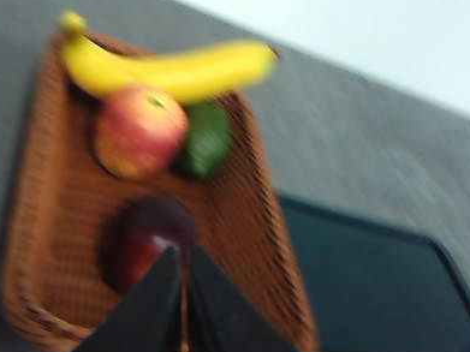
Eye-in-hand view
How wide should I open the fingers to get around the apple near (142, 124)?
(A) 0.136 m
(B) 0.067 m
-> (B)
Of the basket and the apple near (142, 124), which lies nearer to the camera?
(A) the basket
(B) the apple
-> (A)
